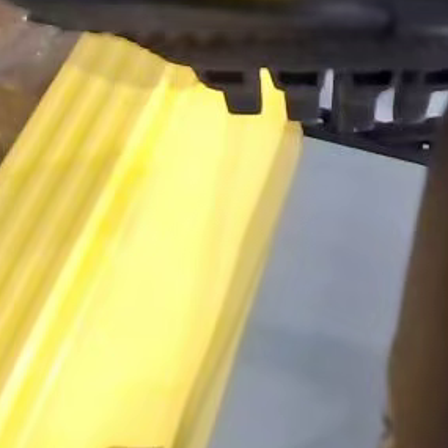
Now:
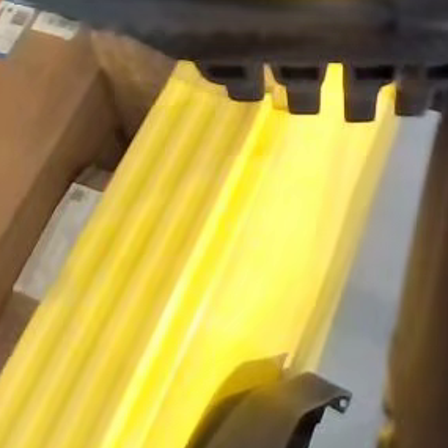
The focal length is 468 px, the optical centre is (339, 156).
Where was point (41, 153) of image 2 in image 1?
out of view
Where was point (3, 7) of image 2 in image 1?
out of view
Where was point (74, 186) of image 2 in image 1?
out of view
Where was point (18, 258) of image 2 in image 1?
out of view
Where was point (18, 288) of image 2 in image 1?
out of view
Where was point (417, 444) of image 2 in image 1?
on the gripper
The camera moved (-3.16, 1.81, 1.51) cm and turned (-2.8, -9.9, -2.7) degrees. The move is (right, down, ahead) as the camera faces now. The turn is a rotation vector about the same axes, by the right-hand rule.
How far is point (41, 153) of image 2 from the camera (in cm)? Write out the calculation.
In image 1: out of view, so can't triangulate
Depth ≈ 38.0 cm
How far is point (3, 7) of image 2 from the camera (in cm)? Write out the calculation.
In image 1: out of view, so can't triangulate
Depth ≈ 41.9 cm
